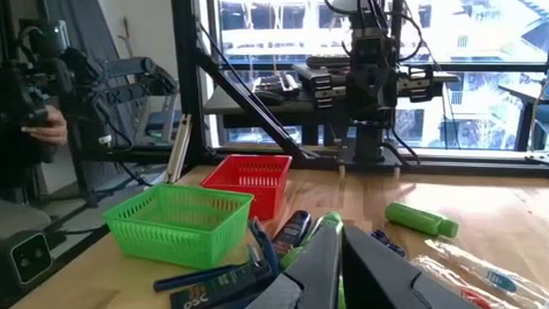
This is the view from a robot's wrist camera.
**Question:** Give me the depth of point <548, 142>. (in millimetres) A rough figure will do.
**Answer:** Approximately 3087 millimetres.

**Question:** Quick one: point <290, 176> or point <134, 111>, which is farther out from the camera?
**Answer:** Point <134, 111>.

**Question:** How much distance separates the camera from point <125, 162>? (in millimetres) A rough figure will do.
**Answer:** Approximately 881 millimetres.

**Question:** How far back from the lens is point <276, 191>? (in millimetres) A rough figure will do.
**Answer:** Approximately 538 millimetres.

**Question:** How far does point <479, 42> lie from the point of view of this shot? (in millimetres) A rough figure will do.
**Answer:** Approximately 3266 millimetres.

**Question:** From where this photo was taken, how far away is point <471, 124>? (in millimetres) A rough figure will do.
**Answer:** Approximately 3373 millimetres.

